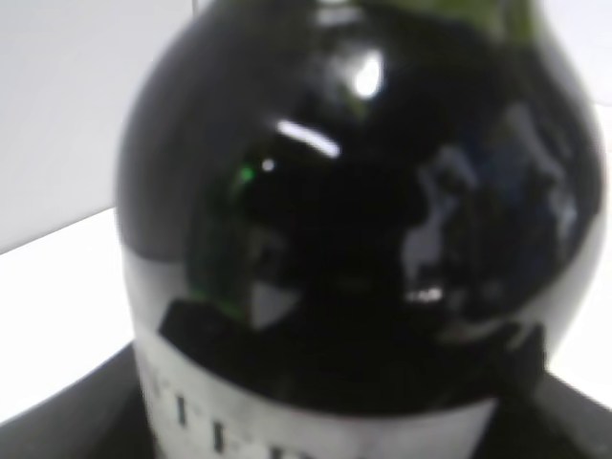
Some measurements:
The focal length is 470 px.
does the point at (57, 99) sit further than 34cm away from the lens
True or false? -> false
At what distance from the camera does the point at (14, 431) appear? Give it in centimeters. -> 6.7cm
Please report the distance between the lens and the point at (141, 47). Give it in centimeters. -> 27.1cm
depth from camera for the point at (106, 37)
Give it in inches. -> 10.1in
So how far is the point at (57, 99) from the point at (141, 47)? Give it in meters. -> 0.055m
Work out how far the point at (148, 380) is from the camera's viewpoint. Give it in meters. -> 0.088m
